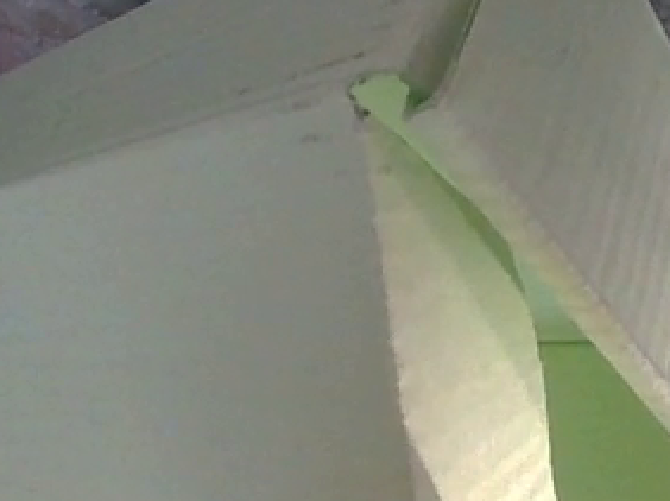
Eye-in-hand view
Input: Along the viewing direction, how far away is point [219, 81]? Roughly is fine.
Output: Maybe 4 inches.
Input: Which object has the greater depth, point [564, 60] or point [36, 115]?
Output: That's point [36, 115].
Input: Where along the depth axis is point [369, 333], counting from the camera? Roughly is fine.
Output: 4 inches or so.
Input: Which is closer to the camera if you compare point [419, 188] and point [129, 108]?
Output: Looks like point [419, 188].
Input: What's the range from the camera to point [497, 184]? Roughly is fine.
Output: Its depth is about 3 inches.
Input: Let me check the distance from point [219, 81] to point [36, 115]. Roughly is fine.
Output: The distance is about 2 inches.
